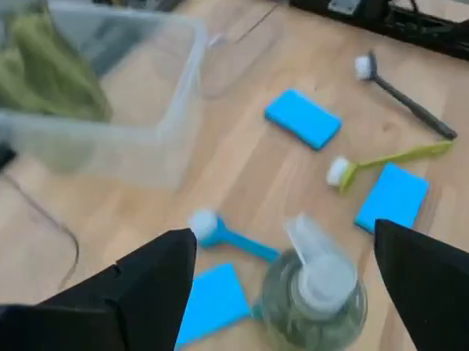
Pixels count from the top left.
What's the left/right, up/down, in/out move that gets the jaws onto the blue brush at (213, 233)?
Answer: 5.6cm left, 13.6cm down, 23.3cm forward
